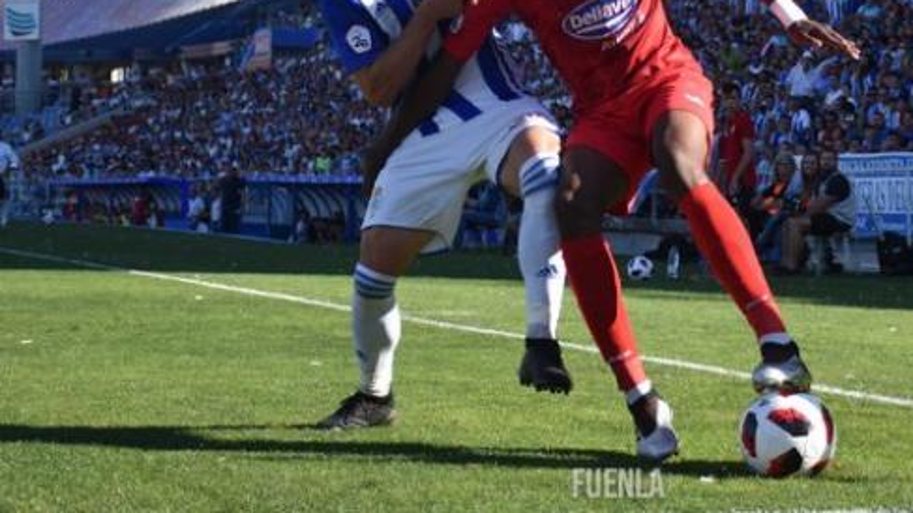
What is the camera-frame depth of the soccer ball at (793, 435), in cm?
508.6
